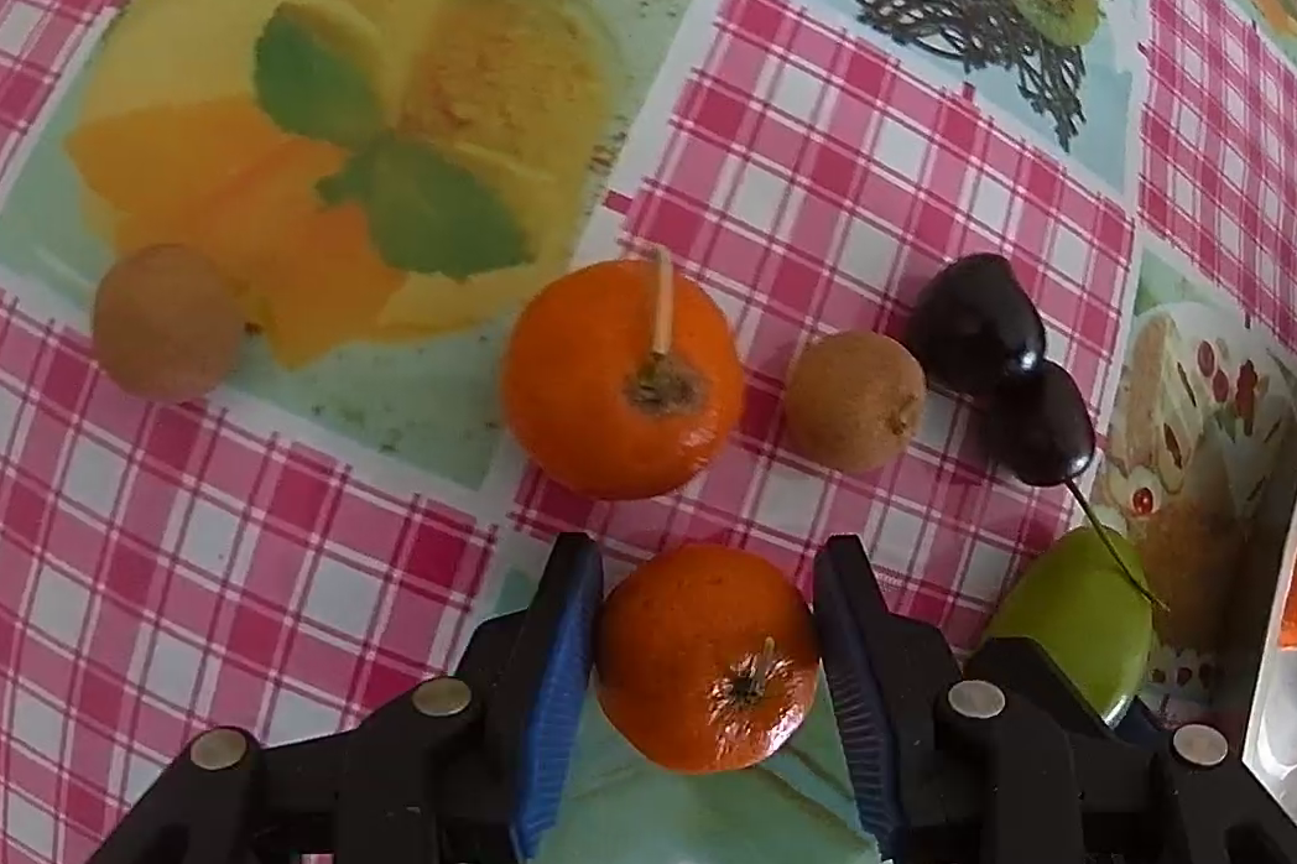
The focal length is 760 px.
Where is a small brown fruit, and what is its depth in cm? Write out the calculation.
Pixel: (854, 396)
Edges: (831, 466), (875, 334)
Size in the image = √((875 - 831)² + (466 - 334)²) = 139 px
Physical size ≈ 2.4 cm
Distance = focal length · physical size / size in the image = 760 · 2.4 / 139 = 13.1 cm
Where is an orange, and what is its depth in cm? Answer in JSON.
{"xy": [702, 641], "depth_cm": 10.4}
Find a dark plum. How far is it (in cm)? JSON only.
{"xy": [970, 328], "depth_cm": 13.7}
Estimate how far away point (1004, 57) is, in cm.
17.5
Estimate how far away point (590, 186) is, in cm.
13.9
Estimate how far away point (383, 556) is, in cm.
11.9
